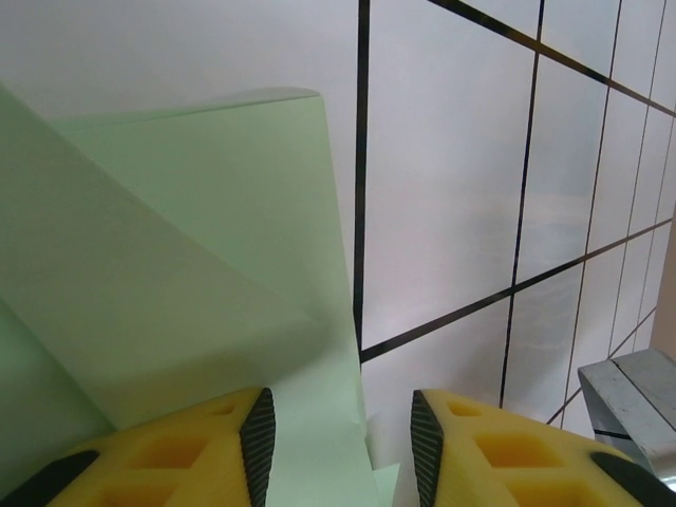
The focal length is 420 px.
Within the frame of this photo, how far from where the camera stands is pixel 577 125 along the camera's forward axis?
206 millimetres

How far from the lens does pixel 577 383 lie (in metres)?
0.286

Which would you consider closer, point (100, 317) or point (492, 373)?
point (100, 317)

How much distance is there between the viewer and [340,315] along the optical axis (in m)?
0.110

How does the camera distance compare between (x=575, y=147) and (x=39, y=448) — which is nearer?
(x=39, y=448)

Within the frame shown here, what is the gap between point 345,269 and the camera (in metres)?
0.109

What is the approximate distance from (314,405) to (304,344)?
0.018m

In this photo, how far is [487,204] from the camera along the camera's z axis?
155 millimetres

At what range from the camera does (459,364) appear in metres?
0.162

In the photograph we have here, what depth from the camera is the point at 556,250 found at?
214mm

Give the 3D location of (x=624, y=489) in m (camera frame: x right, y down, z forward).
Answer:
(0.038, 0.030, 0.054)

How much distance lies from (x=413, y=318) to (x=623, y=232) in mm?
261

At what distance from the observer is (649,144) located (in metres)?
0.319

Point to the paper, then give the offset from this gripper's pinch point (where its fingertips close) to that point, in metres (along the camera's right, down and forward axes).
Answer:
[190,243], offset (-0.029, -0.037, -0.015)

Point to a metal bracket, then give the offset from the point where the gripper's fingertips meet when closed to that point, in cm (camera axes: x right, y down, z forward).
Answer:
[634,407], offset (8.1, 0.7, 2.0)

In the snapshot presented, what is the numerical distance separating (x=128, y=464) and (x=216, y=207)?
0.045m

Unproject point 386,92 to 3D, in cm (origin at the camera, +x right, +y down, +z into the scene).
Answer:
(1.3, -4.2, 10.8)

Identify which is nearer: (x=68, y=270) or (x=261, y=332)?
(x=68, y=270)

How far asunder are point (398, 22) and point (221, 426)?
10.3 centimetres
